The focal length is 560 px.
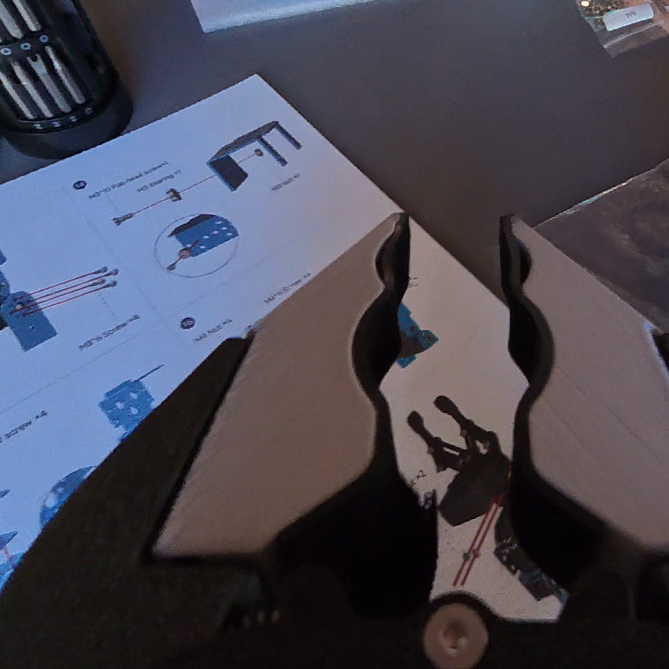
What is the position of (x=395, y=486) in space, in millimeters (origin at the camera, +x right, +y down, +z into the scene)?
(23, 50, 195)

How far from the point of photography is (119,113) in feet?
0.929

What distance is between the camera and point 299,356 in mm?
94

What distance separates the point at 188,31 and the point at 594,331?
0.309m

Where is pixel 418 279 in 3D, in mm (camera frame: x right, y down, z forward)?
(38, -23, 233)

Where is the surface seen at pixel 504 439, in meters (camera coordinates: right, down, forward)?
(0.064, 0.038, 0.200)

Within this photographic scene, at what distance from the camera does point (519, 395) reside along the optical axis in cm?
20.5

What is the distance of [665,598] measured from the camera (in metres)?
0.058

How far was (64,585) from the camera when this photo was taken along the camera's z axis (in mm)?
71

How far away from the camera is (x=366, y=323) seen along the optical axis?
0.098m

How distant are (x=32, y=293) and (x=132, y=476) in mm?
192

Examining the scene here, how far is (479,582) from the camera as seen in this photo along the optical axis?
0.182 metres

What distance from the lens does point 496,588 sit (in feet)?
0.590

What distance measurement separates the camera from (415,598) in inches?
7.28
